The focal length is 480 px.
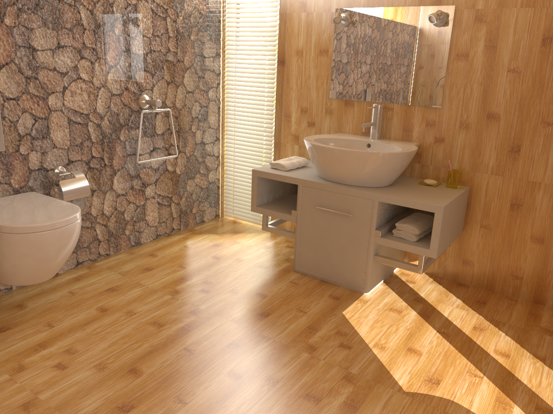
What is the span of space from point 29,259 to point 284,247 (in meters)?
1.62

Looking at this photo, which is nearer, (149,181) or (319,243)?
(319,243)

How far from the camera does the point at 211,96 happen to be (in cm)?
337

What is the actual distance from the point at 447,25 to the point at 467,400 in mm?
1848

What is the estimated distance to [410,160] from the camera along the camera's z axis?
2.55 m

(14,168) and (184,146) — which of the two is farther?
(184,146)

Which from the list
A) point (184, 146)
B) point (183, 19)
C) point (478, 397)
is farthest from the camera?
point (184, 146)

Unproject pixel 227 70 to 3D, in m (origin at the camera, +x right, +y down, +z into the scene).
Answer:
(-0.35, -0.97, 3.42)

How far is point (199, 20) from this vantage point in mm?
3131

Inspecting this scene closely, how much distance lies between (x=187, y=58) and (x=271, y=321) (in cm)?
181

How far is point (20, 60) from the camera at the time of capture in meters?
2.25

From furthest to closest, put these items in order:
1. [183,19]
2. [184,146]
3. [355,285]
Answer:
[184,146], [183,19], [355,285]

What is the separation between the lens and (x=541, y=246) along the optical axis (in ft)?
8.23

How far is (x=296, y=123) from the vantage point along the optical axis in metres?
3.19

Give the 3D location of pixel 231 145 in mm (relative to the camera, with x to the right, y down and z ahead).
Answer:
(-331, -456, 3561)

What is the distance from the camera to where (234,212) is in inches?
145

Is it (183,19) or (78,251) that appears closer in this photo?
(78,251)

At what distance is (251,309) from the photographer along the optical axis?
7.85ft

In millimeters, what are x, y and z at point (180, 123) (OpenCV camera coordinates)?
(-637, -554, 3181)

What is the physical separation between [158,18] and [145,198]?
1099 millimetres

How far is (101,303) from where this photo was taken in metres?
2.39

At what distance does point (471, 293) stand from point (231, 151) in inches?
74.7

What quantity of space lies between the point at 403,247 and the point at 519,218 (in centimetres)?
67
